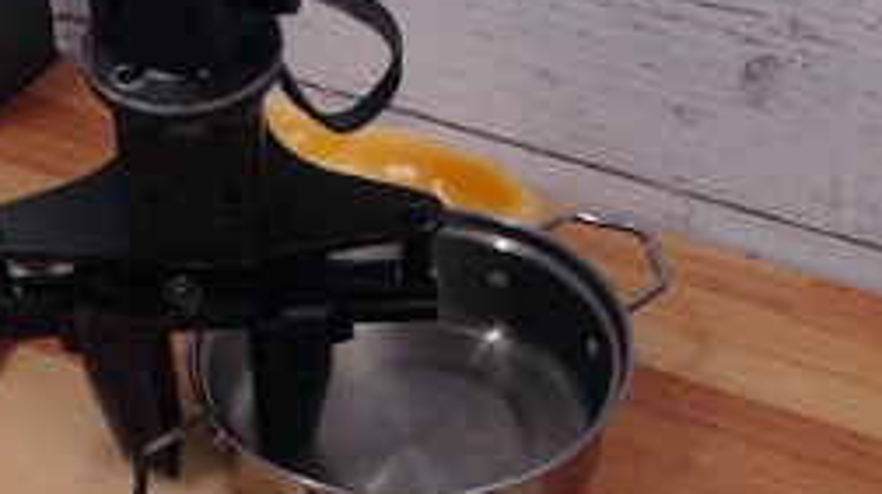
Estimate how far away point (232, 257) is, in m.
0.442
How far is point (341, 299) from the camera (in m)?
0.462
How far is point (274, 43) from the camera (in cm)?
41.6
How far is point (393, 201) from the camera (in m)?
0.453
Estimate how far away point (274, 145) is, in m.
0.466
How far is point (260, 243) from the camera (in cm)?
44.2
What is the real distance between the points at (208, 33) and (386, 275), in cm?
8.3
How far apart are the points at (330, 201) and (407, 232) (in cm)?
1.9
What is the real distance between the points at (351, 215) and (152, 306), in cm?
4.8
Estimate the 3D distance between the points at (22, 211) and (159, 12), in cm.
7.1
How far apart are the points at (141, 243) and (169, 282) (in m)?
0.025
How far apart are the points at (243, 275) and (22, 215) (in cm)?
4.9
